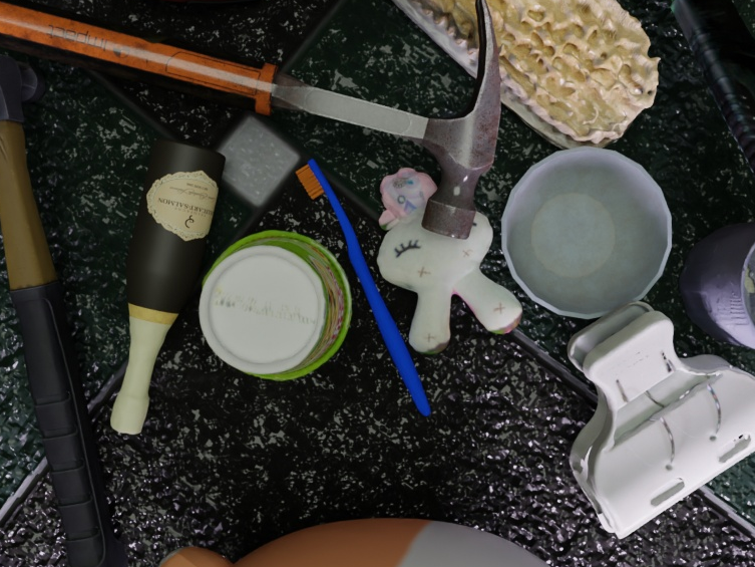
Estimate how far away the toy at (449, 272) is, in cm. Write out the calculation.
Endpoints: (385, 176), (447, 345)
Physical size: about 11.5 cm
Size in pixels = sqrt((447 - 385)^2 + (345 - 176)^2) = 180 px
Focal length: about 920 px
Distance from the camera = focal length * physical size / size in pixels = 920 * 11.5 / 180 = 58.8 cm
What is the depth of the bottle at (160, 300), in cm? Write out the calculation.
Endpoints: (194, 146), (125, 435)
Physical size: about 18.7 cm
Size in pixels = sqrt((194 - 125)^2 + (435 - 146)^2) = 297 px
Distance from the camera = focal length * physical size / size in pixels = 920 * 18.7 / 297 = 57.9 cm
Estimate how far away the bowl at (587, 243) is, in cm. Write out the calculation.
Endpoints: (501, 232), (672, 232)
Physical size: about 10.9 cm
Size in pixels = 672 - 501 = 171 px
Distance from the camera = focal length * physical size / size in pixels = 920 * 10.9 / 171 = 58.6 cm
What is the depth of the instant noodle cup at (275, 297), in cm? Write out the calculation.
Endpoints: (199, 305), (352, 305)
Physical size: about 9.2 cm
Size in pixels = 352 - 199 = 153 px
Distance from the camera = focal length * physical size / size in pixels = 920 * 9.2 / 153 = 55.3 cm
